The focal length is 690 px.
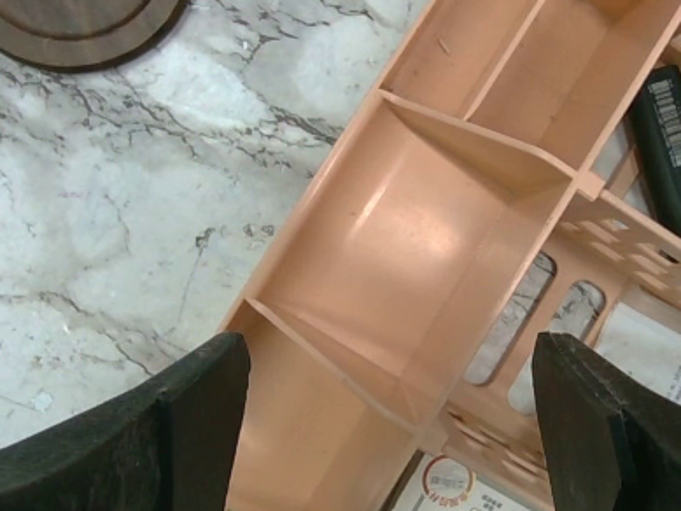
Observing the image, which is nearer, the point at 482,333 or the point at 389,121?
the point at 482,333

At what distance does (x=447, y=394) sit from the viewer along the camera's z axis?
0.589ft

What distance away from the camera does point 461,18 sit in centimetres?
25.3

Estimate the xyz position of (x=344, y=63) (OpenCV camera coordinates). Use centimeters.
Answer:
(0.2, -7.3, 26.4)

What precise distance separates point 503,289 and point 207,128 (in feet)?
0.45

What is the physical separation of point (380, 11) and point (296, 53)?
1.42 inches

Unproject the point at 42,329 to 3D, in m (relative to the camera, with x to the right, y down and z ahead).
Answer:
(-0.109, 0.028, 0.267)

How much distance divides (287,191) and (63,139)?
8.3cm

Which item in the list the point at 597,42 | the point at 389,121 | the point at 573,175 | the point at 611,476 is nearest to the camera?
the point at 611,476

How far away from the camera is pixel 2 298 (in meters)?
0.27

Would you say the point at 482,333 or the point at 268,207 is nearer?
the point at 482,333

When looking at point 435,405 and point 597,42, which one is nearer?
point 435,405

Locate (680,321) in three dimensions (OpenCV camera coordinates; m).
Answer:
(0.132, 0.026, 0.254)

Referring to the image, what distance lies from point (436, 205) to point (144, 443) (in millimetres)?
163

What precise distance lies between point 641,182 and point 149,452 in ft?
0.74

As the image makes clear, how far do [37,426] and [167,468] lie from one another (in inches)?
7.45

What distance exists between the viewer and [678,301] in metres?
0.24

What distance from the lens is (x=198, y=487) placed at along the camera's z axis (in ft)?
0.38

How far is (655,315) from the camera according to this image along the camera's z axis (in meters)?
0.26

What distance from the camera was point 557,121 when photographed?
0.806 ft

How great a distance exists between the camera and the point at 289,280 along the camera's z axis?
0.774 ft

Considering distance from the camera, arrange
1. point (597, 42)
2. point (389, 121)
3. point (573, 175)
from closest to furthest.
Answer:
point (573, 175), point (389, 121), point (597, 42)

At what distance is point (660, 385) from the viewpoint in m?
0.25
